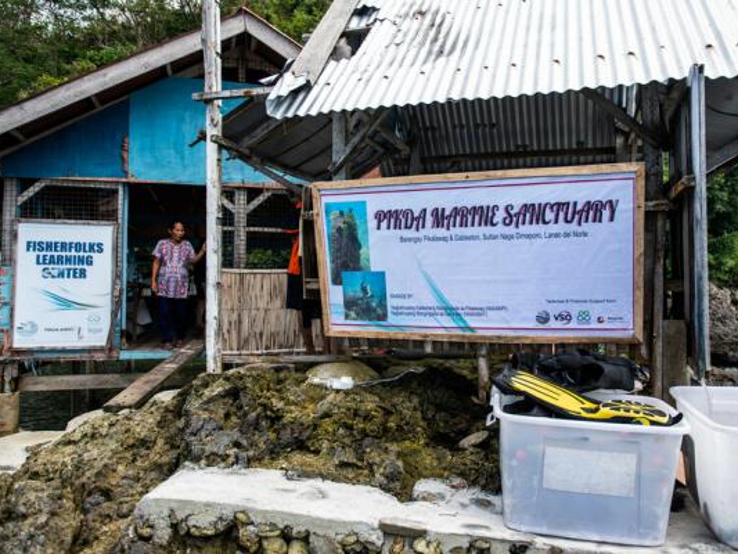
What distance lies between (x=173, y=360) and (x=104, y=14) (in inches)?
1057

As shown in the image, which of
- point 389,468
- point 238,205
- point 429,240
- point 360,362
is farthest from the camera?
point 238,205

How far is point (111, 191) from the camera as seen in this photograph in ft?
31.4

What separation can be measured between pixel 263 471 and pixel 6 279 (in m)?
6.75

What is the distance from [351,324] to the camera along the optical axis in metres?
5.17

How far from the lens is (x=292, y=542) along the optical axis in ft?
11.5

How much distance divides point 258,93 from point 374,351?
2.87m

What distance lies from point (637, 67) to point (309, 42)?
3.12 metres

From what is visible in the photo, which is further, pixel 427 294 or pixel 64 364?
pixel 64 364

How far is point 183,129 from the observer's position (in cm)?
969

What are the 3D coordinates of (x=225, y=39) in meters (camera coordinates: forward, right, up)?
(9.02, -2.35, 3.88)

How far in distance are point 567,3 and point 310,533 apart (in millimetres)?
5236

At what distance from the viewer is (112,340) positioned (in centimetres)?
908

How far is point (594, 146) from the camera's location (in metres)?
7.81

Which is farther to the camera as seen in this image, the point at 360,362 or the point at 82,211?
the point at 82,211

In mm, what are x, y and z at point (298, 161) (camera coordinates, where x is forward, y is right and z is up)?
(7437, -952, 1564)

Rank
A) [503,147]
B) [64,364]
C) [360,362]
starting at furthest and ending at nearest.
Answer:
[64,364] → [503,147] → [360,362]

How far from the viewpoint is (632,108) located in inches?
266

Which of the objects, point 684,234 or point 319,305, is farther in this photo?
point 319,305

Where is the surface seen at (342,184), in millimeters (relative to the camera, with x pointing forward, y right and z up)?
(5065, -241, 850)

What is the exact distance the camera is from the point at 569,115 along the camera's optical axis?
294 inches

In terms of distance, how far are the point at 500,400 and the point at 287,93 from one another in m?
3.37

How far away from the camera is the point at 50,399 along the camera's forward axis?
12.2 m
